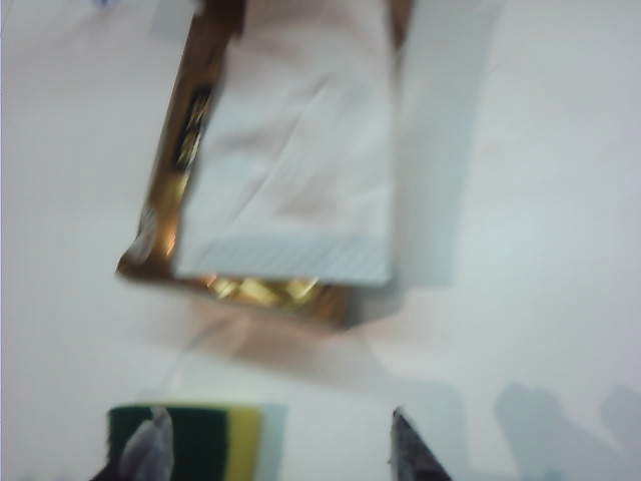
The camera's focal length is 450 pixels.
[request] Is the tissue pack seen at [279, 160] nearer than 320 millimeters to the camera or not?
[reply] Yes
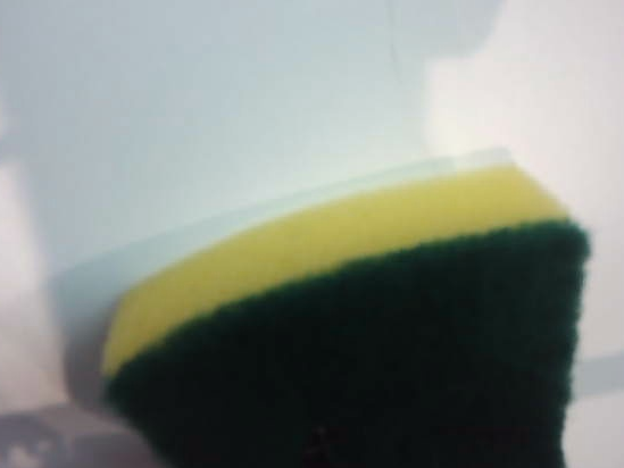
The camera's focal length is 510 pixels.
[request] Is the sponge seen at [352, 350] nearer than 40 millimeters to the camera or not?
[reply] No
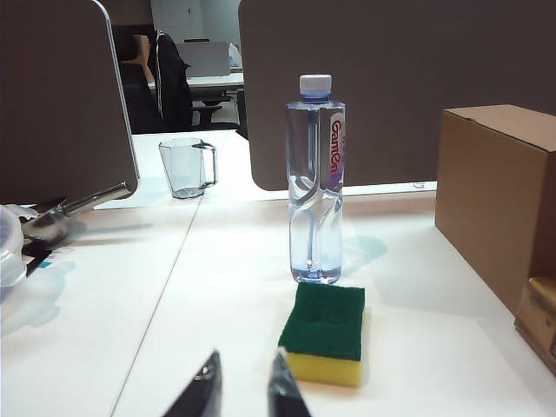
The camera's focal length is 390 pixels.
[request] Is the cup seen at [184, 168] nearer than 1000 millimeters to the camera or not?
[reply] Yes
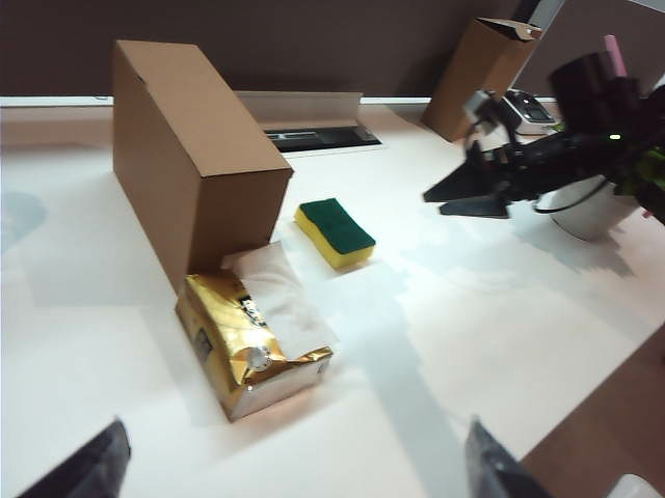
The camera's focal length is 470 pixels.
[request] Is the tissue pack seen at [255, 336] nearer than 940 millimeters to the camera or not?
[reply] Yes
